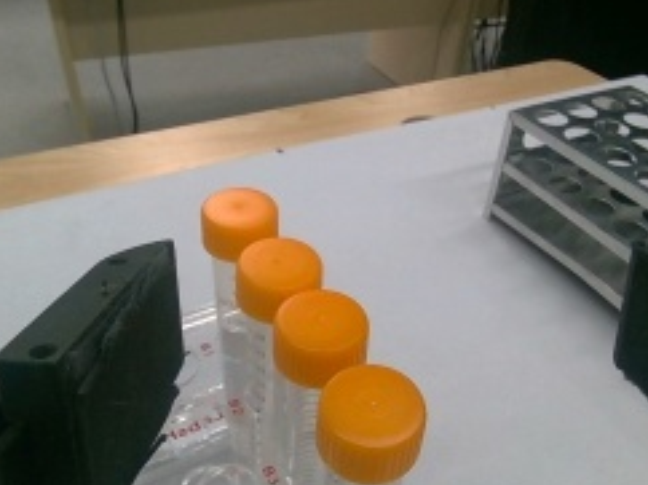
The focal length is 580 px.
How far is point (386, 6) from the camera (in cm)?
160.4
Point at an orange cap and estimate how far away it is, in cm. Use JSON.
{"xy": [373, 408], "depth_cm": 10.8}
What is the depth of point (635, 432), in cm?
25.3
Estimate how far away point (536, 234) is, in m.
0.333
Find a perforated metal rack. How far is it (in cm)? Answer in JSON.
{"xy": [638, 175], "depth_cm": 28.0}
